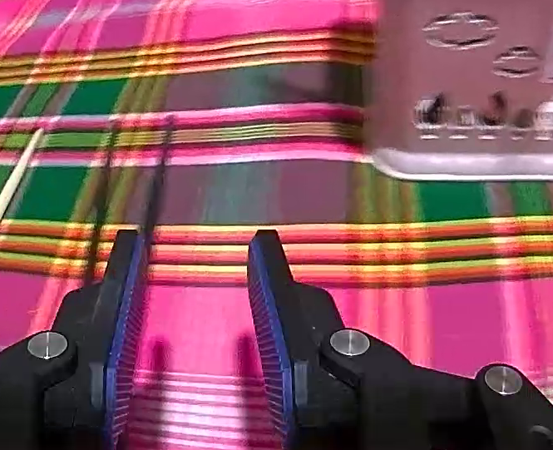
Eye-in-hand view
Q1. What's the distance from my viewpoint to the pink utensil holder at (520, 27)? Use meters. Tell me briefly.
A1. Around 0.167 m.

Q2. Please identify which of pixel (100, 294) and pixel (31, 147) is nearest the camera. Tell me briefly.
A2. Pixel (100, 294), it seems.

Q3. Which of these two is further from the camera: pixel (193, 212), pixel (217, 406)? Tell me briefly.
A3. Pixel (193, 212), I'd say.

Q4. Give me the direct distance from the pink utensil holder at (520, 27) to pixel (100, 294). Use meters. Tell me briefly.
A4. It's about 0.168 m.

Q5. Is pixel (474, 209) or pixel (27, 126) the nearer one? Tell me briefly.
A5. Pixel (474, 209) is nearer.

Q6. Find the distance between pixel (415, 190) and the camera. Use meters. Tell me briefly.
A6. The camera is 0.231 m from pixel (415, 190).

